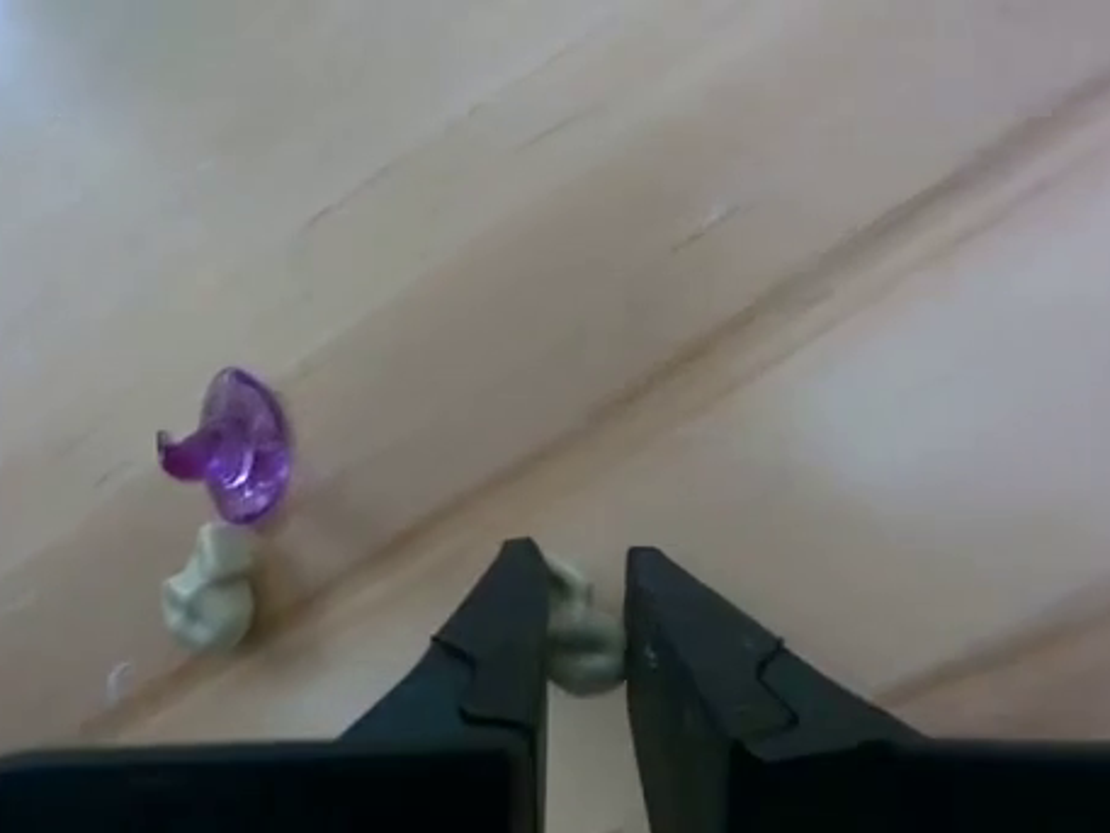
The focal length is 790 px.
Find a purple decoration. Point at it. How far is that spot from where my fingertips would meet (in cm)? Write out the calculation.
Where the fingertips would meet: at (587, 582), depth ≈ 11.0 cm
Purple decoration: at (229, 457), depth ≈ 12.7 cm
Ahead = object depth - fingertip depth = 12.7 - 11.0 = 1.7 cm
Right of the fingertips ≈ -5.6 cm
Down from the fingertips ≈ -1.7 cm
Straight-line distance = sqrt(ahead^2 + right^2 + down^2) = sqrt(1.7^2 + (-5.6)^2 + (-1.7)^2) = 6.1 cm
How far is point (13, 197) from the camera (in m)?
0.132
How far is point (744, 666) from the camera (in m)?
0.071
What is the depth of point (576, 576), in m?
0.118
